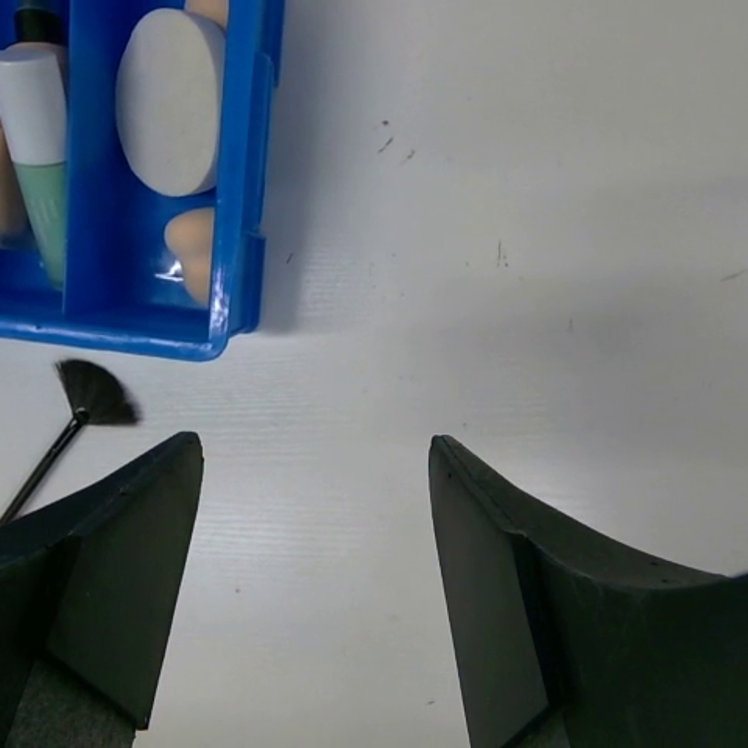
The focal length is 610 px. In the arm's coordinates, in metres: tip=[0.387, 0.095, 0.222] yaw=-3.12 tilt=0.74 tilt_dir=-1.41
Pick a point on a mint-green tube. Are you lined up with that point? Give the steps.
Mint-green tube: at (44, 183)
Going straight down, the gripper lands at: (374, 353)
Error right in the image ≈ -0.157 m
Error up in the image ≈ 0.088 m
Image right, in the arm's axes = (cos(yaw), sin(yaw)) = (cos(-3.12), sin(-3.12)) = (-1.000, -0.022)
Image up, in the arm's axes = (-sin(yaw), cos(yaw)) = (0.022, -1.000)
Move = error right * image right + error up * image up = -0.157 * (-1.000, -0.022) + 0.088 * (0.022, -1.000) = (0.159, -0.085) m
Target = tip + move = (0.387, 0.095) + (0.159, -0.085) = (0.546, 0.010) m
Length of the move = sqrt(0.159^2 + (-0.085)^2) = 0.180 m
Lined up (within 0.02 m)? 0.180 >= 0.02, so no
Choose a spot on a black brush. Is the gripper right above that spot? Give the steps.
Black brush: at (98, 398)
Going straight down, the gripper lands at: (374, 353)
Error right in the image ≈ -0.167 m
Error up in the image ≈ -0.029 m
Image right, in the arm's axes = (cos(yaw), sin(yaw)) = (cos(-3.12), sin(-3.12)) = (-1.000, -0.022)
Image up, in the arm's axes = (-sin(yaw), cos(yaw)) = (0.022, -1.000)
Move = error right * image right + error up * image up = -0.167 * (-1.000, -0.022) + (-0.029) * (0.022, -1.000) = (0.166, 0.033) m
Target = tip + move = (0.387, 0.095) + (0.166, 0.033) = (0.553, 0.128) m
Length of the move = sqrt(0.166^2 + 0.033^2) = 0.169 m
Lined up (within 0.02 m)? 0.169 >= 0.02, so no
